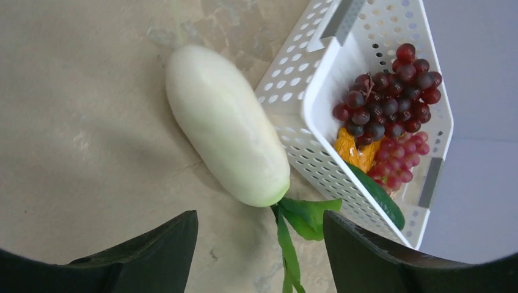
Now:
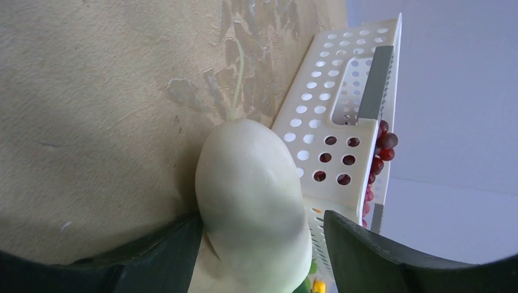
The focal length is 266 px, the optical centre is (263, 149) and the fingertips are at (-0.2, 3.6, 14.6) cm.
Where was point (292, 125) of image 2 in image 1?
[280, 63]
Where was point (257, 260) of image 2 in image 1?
[220, 157]
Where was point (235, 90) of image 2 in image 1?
[217, 36]
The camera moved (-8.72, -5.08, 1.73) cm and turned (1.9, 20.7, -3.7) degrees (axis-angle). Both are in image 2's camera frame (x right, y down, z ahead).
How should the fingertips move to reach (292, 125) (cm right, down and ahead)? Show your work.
In image 1: (280, 63)
Lens distortion: small
With the camera's turn undone = (280, 63) rotated by (-1.9, -20.7, 3.7) degrees = (187, 68)
Shift in x = 187 − 292 = -105 px
Pixels from centre = 187 − 263 = -76 px
Depth = (focal length × move right − pixels from centre × move ahead) / shift = (266 × (-8.72) − (-76) × 1.73) / (-105) = (-2319.52 − (-131.48)) / (-105) = -2188.04 / (-105) = 20.8 cm
Right of the camera = (x − centre x) × depth / focal length = (292 − 263) × 20.8 / 266 = 2.3 cm
Down from the camera = (y − centre y) × depth / focal length = (125 − 149) × 20.8 / 266 = -1.9 cm
From the fingertips = (right, down, depth) − fingertips = (2.3, -1.9, 20.8) − (-0.2, 3.6, 14.6) = (2.5, -5.5, 6.2) cm
Between the fingers? no
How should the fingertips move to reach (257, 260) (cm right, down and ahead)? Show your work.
In image 1: (220, 157)
Lens distortion: small
With the camera's turn undone = (220, 157) rotated by (-1.9, -20.7, 3.7) degrees = (109, 161)
Shift in x = 109 − 257 = -148 px
Pixels from centre = 109 − 263 = -154 px
Depth = (focal length × move right − pixels from centre × move ahead) / shift = (266 × (-8.72) − (-154) × 1.73) / (-148) = (-2319.52 − (-266.42)) / (-148) = -2053.1 / (-148) = 13.9 cm
Right of the camera = (x − centre x) × depth / focal length = (257 − 263) × 13.9 / 266 = -0.3 cm
Down from the camera = (y − centre y) × depth / focal length = (260 − 149) × 13.9 / 266 = 5.8 cm
From the fingertips = (right, down, depth) − fingertips = (-0.3, 5.8, 13.9) − (-0.2, 3.6, 14.6) = (-0.1, 2.2, -0.7) cm
Between the fingers? maybe
